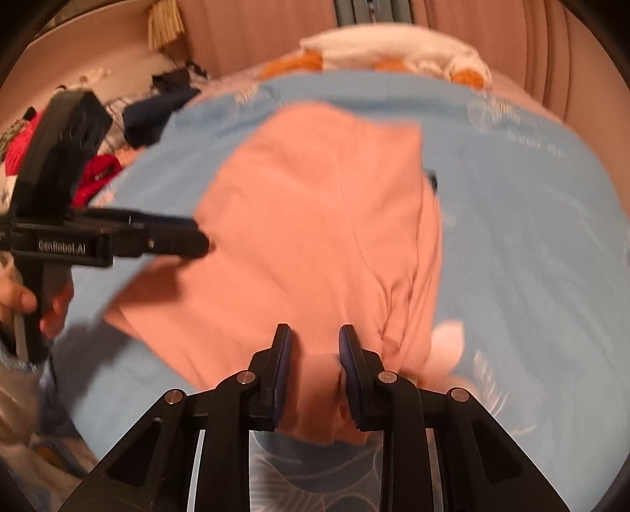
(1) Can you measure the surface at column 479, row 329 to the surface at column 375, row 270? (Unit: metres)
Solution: 0.080
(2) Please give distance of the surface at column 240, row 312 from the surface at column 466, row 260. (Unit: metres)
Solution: 0.163
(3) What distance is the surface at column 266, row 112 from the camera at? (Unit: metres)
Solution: 0.428
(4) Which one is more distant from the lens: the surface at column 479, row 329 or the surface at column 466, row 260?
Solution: surface at column 466, row 260
